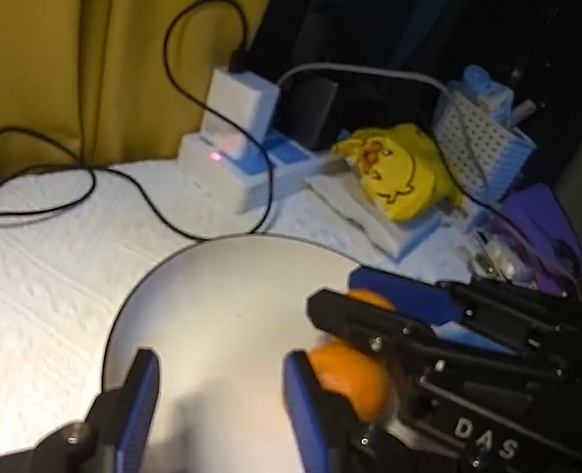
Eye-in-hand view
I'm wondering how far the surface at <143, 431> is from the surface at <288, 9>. 34 cm
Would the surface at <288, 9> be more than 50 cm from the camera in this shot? Nope
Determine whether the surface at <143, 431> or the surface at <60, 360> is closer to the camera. The surface at <143, 431>
